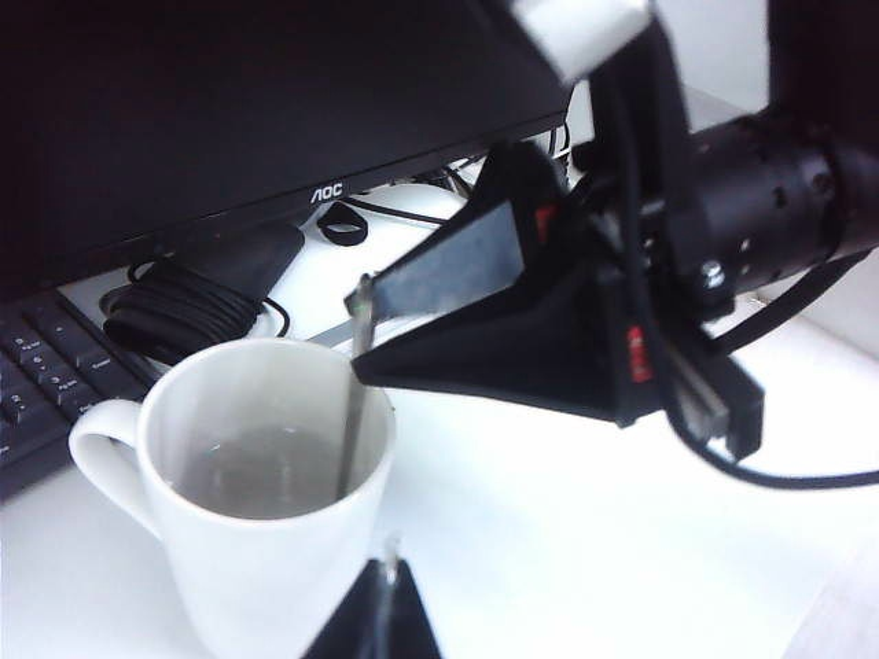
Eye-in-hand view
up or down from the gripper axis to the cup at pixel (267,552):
down
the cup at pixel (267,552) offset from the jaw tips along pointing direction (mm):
69
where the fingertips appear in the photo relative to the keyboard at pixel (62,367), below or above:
below
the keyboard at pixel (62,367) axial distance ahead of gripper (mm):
205
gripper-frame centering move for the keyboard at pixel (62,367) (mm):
left by 191, then down by 92
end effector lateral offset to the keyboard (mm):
left by 191
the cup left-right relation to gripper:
left
